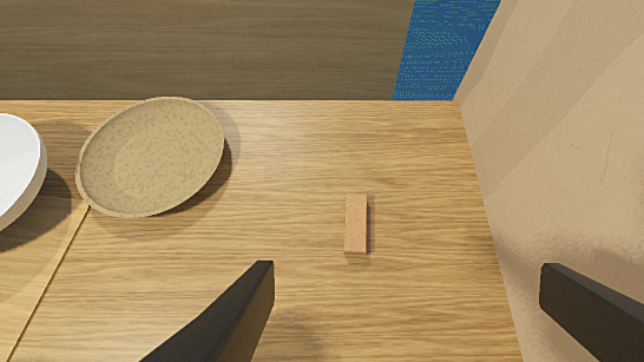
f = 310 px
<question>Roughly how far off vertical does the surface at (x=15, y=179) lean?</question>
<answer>90 degrees.</answer>
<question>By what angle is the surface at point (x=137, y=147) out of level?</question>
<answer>0 degrees.</answer>
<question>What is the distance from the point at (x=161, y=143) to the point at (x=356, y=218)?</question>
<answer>21.7 centimetres.</answer>
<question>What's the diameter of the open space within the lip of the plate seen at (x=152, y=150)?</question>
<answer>12.8 centimetres.</answer>
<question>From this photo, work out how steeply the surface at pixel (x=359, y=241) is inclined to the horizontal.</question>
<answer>1 degree.</answer>
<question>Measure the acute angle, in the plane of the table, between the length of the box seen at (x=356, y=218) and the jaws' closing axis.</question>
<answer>88 degrees.</answer>
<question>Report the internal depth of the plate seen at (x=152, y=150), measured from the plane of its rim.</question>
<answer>1.5 centimetres.</answer>
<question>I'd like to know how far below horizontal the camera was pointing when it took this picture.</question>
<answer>64 degrees.</answer>
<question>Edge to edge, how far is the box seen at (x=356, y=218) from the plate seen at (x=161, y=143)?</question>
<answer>12.4 centimetres.</answer>
